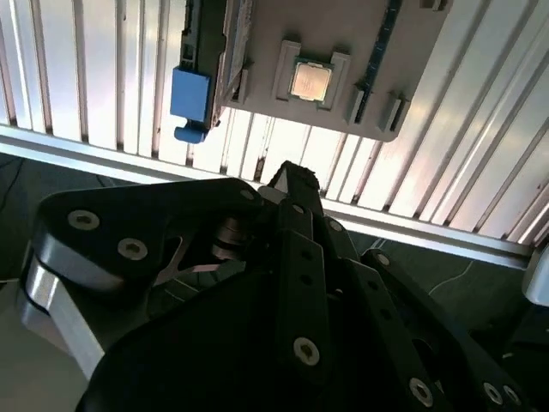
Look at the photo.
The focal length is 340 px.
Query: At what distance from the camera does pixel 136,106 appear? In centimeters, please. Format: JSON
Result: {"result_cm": 36.0}
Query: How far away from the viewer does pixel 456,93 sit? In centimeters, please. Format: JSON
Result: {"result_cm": 33.7}
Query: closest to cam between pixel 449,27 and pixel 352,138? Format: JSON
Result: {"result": "pixel 449,27"}
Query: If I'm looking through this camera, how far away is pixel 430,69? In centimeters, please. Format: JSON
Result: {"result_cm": 32.7}
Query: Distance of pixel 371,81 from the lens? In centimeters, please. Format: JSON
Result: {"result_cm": 31.0}
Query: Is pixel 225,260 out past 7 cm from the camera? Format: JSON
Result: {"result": true}
